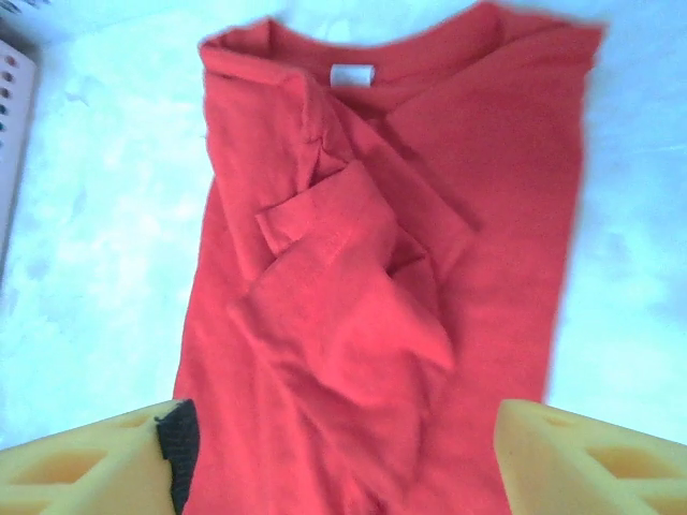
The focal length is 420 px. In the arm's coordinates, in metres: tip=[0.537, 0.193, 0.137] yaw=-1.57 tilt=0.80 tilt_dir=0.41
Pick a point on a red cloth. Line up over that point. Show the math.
Red cloth: pixel (388, 224)
Going straight down, the gripper lands at: (435, 398)
Gap right in the image ≈ -0.013 m
Gap up in the image ≈ 0.077 m
Image right, in the arm's axes = (cos(yaw), sin(yaw)) = (cos(-1.57), sin(-1.57)) = (0.001, -1.000)
Image up, in the arm's axes = (-sin(yaw), cos(yaw)) = (1.000, 0.001)
Move = gap right · image right + gap up · image up = -0.013 · (0.001, -1.000) + 0.077 · (1.000, 0.001) = (0.077, 0.013) m
Target = tip + move = (0.537, 0.193) + (0.077, 0.013) = (0.614, 0.206) m
Distance to move = √(0.077² + 0.013²) = 0.078 m
Lined up to begin with (within 0.02 m)? 0.078 ≥ 0.02, so no
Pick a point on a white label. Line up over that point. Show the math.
White label: pixel (345, 74)
Going straight down, the gripper lands at: (435, 398)
Gap right in the image ≈ -0.042 m
Gap up in the image ≈ 0.183 m
Image right, in the arm's axes = (cos(yaw), sin(yaw)) = (cos(-1.57), sin(-1.57)) = (0.001, -1.000)
Image up, in the arm's axes = (-sin(yaw), cos(yaw)) = (1.000, 0.001)
Move = gap right · image right + gap up · image up = -0.042 · (0.001, -1.000) + 0.183 · (1.000, 0.001) = (0.183, 0.042) m
Target = tip + move = (0.537, 0.193) + (0.183, 0.042) = (0.720, 0.235) m
Distance to move = √(0.183² + 0.042²) = 0.188 m
Lined up to begin with (within 0.02 m)? 0.188 ≥ 0.02, so no
